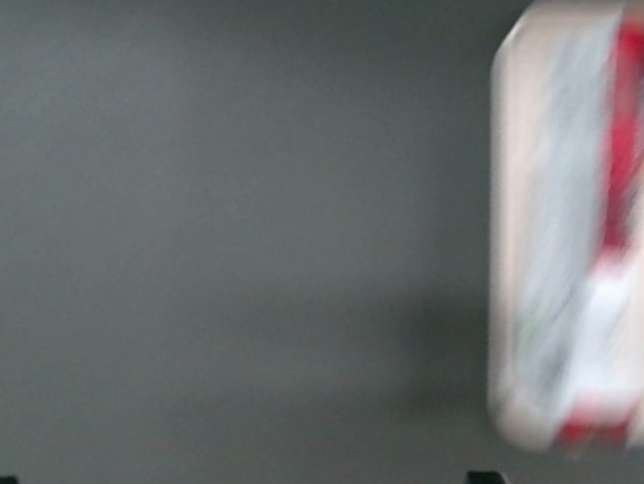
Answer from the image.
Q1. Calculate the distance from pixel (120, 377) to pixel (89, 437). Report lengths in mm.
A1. They're about 44 mm apart.

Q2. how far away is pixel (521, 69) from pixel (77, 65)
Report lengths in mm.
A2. They're about 267 mm apart.

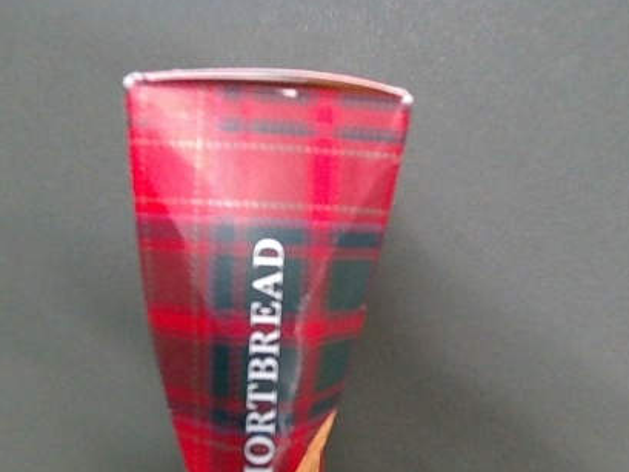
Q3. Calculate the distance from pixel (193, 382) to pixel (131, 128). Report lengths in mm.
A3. They're about 35 mm apart.

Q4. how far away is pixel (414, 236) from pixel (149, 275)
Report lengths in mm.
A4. They're about 122 mm apart.

